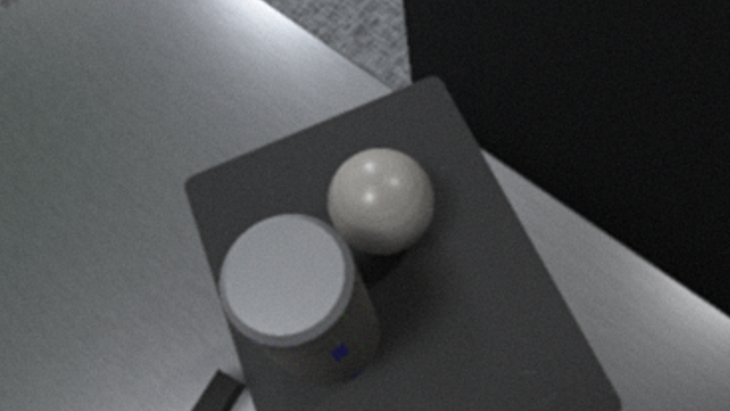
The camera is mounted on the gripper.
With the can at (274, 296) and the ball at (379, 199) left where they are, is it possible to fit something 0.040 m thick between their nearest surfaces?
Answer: No
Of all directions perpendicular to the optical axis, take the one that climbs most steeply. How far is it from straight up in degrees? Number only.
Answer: 65
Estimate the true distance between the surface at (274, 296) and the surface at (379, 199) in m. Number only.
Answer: 0.104
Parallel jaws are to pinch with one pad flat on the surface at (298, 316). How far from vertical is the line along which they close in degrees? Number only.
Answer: 0
